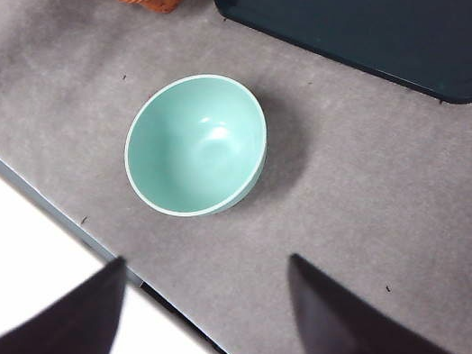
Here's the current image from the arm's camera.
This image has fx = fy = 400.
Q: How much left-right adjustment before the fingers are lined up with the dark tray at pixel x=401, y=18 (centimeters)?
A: Just about 16.5 cm to the right.
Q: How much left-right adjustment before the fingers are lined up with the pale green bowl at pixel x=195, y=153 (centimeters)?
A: Just about 1.0 cm to the left.
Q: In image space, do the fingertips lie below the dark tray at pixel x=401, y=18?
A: Yes.
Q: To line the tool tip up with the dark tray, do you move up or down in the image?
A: Up, in its own frame.
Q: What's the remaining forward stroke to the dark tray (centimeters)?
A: Close to 26.4 cm.
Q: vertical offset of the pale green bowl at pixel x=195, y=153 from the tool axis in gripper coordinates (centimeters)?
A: Shift 4.8 cm down.
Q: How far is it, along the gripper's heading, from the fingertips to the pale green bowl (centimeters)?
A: 25.1 cm in the pointing direction.
